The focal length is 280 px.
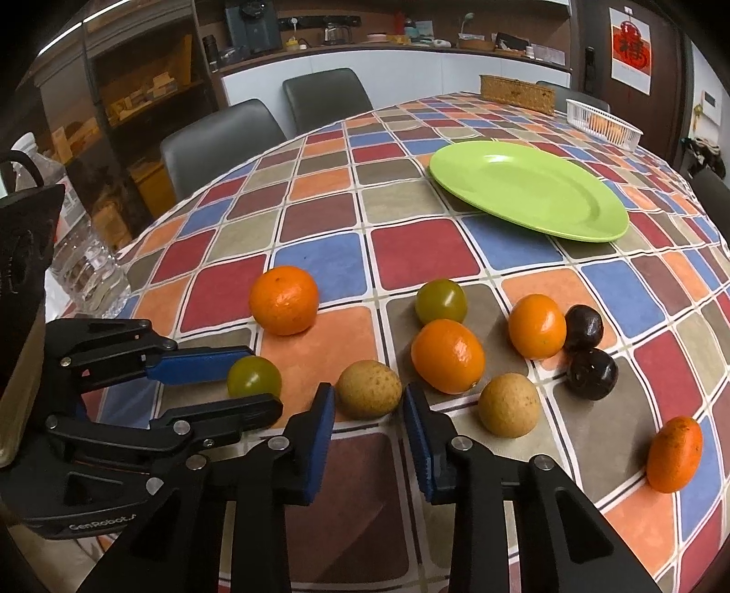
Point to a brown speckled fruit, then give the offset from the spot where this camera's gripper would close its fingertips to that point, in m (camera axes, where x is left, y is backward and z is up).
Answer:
[368,389], offset (0.001, 0.016, 0.006)

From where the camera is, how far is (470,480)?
2.44 inches

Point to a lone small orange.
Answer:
(674, 454)

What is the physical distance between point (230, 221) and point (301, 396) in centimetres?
22.8

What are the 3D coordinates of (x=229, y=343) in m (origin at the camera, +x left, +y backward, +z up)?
(0.089, -0.162, -0.019)

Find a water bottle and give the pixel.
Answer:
(87,269)

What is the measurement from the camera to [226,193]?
32.9 centimetres

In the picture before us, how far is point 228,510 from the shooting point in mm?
98

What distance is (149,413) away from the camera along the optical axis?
0.134 m

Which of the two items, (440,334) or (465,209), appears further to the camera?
(465,209)

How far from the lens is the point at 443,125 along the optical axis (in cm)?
42.0

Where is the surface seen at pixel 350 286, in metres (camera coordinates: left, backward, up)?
(0.012, -0.179, 0.018)

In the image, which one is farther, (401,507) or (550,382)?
(550,382)

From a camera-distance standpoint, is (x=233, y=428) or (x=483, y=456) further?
(x=233, y=428)

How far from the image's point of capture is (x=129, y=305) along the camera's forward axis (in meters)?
0.207

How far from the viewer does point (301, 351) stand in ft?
0.500

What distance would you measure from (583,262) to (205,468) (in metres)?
0.255

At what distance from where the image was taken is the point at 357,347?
0.149 meters

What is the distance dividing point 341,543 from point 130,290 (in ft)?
0.997

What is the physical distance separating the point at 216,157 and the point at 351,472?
864 millimetres
